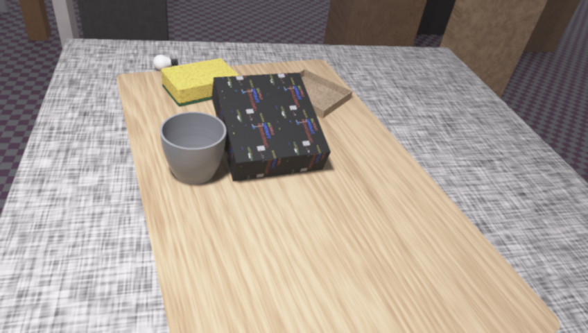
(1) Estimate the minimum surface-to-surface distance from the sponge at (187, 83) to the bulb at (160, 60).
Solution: 4.0 centimetres
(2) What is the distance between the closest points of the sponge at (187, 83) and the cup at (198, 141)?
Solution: 12.4 centimetres
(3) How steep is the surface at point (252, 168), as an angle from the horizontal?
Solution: 74°
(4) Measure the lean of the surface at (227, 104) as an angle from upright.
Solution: 74°
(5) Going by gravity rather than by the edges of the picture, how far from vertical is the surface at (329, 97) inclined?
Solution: 90°
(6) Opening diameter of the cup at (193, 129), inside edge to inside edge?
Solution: 7.8 centimetres
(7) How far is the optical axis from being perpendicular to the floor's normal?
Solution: 39°
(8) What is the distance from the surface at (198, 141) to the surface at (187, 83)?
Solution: 14.7 centimetres
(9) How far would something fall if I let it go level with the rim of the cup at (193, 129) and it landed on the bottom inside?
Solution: 6.8 centimetres
